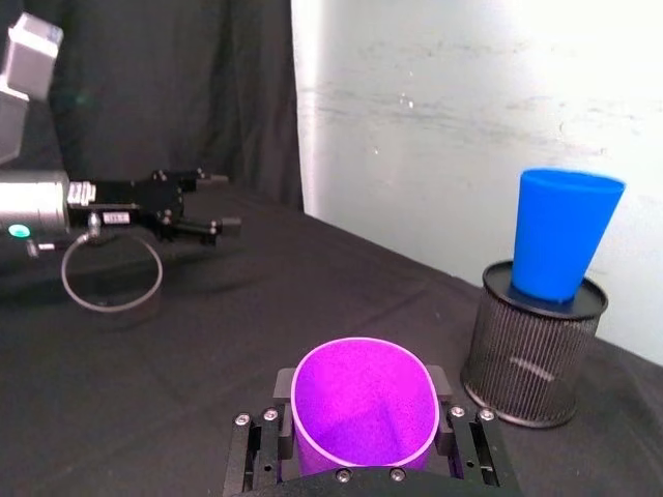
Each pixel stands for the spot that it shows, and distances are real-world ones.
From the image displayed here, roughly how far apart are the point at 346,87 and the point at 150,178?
0.68m

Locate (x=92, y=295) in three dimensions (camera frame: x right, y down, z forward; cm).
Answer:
(-26.0, 5.1, 44.3)

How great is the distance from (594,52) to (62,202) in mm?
710

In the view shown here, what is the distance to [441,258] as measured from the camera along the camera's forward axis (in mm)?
891

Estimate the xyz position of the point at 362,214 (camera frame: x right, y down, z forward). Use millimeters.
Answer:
(80, -88, 1042)

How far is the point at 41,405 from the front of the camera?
0.30m

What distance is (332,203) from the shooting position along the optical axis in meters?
1.12

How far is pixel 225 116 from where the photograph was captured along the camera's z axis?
36.90 inches

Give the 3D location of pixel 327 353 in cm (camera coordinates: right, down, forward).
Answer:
(-0.1, 4.1, 15.9)

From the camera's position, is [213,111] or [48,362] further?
[213,111]

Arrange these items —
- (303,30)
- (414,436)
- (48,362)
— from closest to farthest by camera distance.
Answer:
1. (414,436)
2. (48,362)
3. (303,30)

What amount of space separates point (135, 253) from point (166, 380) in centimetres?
27.1

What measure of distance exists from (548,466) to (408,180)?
27.68 inches

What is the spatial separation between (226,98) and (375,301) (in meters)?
0.68

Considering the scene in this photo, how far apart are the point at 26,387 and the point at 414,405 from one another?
0.32 metres

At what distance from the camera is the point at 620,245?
2.063ft

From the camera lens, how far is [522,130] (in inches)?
27.40

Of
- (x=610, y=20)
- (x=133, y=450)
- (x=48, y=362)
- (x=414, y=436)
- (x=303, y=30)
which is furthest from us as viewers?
(x=303, y=30)

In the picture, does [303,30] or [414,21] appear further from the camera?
[303,30]

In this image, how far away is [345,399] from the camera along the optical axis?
0.17 metres

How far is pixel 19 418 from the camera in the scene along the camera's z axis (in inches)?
11.36

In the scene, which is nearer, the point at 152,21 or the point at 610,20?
the point at 610,20

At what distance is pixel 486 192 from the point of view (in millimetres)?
774
